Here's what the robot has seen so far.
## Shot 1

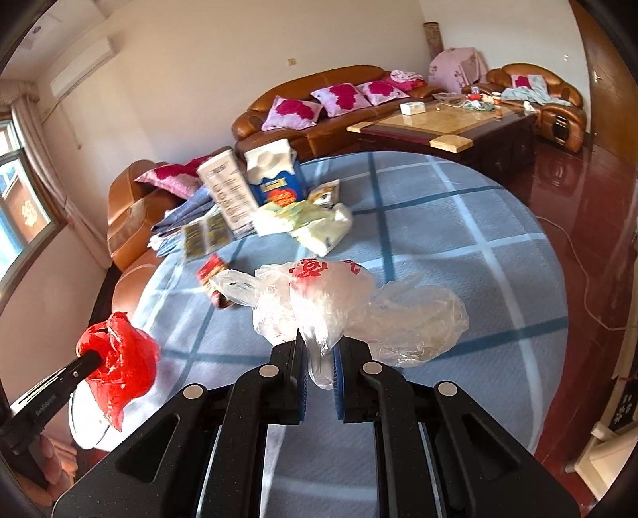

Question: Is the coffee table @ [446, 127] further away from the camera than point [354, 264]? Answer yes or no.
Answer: Yes

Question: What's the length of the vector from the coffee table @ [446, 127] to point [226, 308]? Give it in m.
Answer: 1.220

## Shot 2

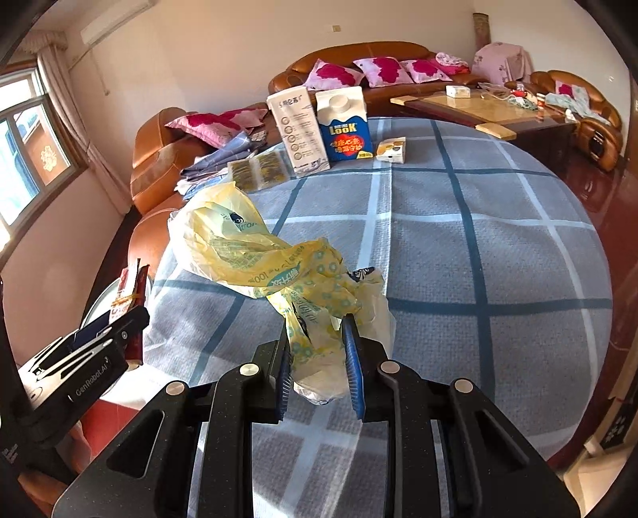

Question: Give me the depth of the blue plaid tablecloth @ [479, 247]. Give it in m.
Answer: 0.188

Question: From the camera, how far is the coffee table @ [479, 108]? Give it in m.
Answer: 0.894

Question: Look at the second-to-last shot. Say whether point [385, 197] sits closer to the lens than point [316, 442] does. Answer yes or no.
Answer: No

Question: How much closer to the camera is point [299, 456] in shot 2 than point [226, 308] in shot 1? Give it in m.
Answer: 0.159

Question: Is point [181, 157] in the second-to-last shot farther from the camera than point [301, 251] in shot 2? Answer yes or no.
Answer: Yes

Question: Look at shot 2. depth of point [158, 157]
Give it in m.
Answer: 1.047

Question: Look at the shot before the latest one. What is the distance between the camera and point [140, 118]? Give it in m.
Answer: 1.744

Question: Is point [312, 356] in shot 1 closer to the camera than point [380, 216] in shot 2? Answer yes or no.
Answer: Yes

